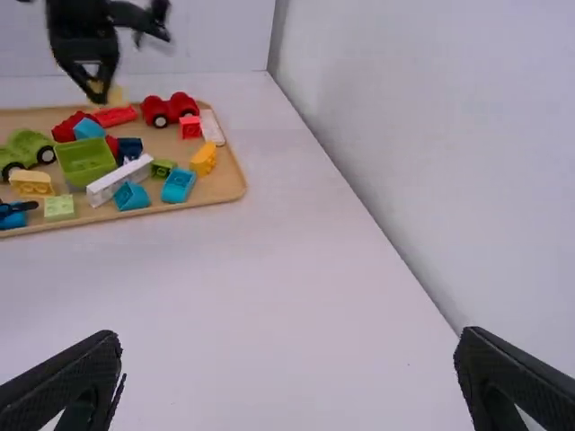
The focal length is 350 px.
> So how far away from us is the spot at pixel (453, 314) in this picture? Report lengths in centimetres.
47.7 centimetres
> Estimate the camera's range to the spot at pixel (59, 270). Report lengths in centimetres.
40.6 centimetres
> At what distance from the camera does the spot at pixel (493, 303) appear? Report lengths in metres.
0.420 metres
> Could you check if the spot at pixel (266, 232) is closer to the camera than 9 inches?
no
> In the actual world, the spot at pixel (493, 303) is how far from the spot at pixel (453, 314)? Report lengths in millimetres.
67 millimetres
